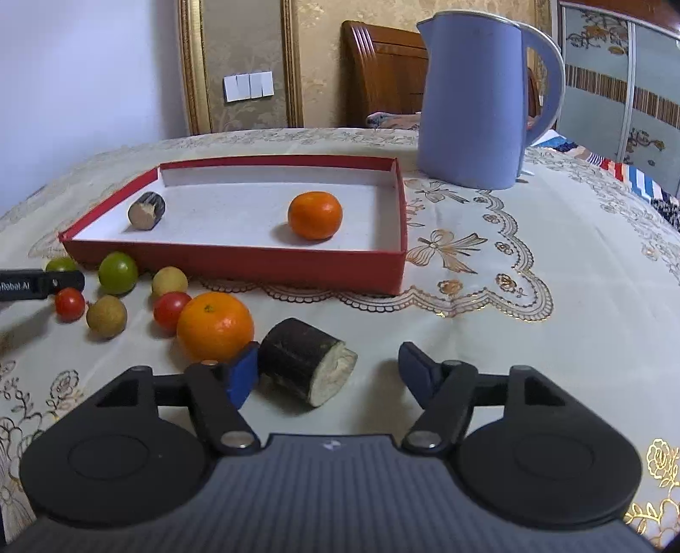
Tell me how far into the scene pixel (x=332, y=111) sits, measured from the camera. Answer in cm.
115.4cm

In this picture, how far from the camera is pixel (x=178, y=84), in cm?
81.7cm

depth of pixel (x=223, y=406)
Answer in cm.
6.9cm

Guess how far pixel (x=375, y=241) is from the lens. Answer in cm.
25.5cm

what depth is pixel (x=78, y=167) at
Answer in cm.
59.6cm

Let me know the depth of pixel (x=405, y=527). Answer in cm.
3.6cm

What's the z-distance of pixel (x=560, y=182) from the camera, in cm?
40.2cm

What's the as-the-crow-flies distance from pixel (x=332, y=111) to pixel (x=78, y=167), in cm?
94.4cm

